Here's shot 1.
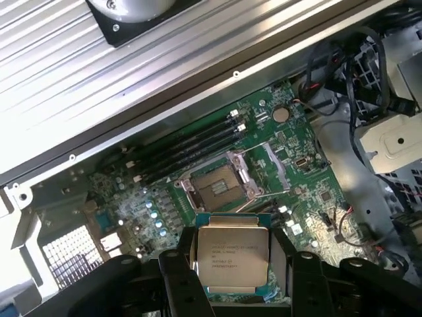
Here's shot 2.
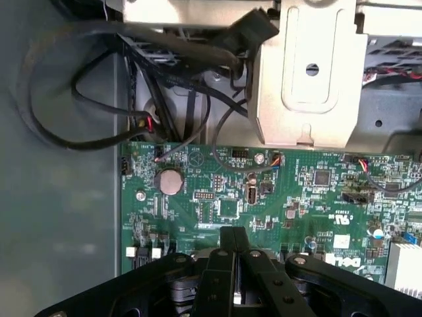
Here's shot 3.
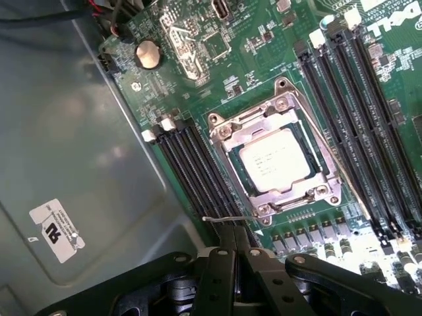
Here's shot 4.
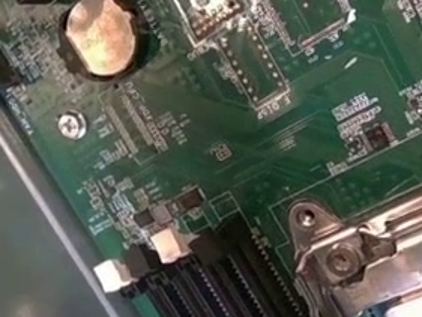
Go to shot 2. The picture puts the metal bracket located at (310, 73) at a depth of 0.119 m.
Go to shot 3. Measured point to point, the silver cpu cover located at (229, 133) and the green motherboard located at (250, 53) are 0.058 m apart.
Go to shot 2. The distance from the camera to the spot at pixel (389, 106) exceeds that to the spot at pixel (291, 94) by 0.093 m.
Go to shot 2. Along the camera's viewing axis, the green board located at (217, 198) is 0.212 m out.
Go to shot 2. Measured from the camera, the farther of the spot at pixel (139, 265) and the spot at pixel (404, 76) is the spot at pixel (139, 265).
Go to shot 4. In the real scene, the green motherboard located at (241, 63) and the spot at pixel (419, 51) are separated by 0.043 m, point to point.
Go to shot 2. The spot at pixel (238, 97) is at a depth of 0.211 m.
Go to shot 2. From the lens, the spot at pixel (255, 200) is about 0.203 m away.
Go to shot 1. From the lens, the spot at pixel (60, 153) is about 0.192 m away.
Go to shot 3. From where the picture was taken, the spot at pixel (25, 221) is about 0.119 m away.
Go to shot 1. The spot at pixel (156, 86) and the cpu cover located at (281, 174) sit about 0.211 m from each other.
